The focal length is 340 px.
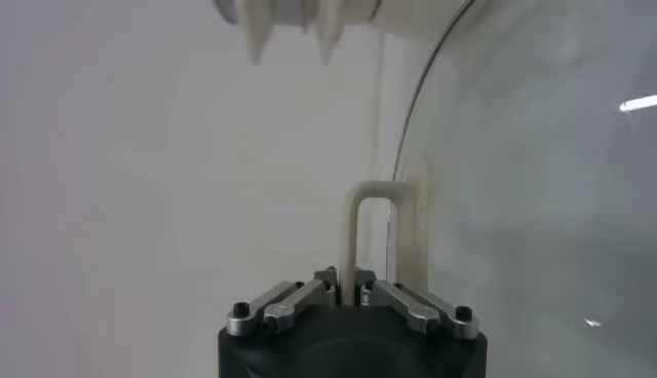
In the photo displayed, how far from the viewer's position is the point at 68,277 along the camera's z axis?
56.3cm

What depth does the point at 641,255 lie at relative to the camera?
175mm

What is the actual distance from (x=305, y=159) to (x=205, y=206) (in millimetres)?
189

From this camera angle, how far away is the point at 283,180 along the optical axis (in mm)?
590

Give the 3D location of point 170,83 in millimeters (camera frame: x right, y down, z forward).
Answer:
(-266, -178, 560)

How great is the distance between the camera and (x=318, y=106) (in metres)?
0.589

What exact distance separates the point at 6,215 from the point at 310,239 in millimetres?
504

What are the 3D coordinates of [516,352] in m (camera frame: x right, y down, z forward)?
(0.148, 0.128, 0.264)

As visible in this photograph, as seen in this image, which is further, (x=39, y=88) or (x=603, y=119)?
(x=39, y=88)

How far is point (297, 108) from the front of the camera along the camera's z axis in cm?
58.4

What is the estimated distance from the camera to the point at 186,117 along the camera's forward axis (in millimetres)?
566

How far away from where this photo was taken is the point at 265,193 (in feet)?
1.928

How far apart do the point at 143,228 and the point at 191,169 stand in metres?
0.129

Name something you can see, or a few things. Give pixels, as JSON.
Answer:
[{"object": "glass", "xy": [525, 206]}]

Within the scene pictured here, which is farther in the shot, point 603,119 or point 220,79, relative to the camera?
point 220,79

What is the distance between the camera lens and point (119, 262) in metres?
0.569

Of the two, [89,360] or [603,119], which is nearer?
[603,119]

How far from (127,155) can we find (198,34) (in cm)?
23.5
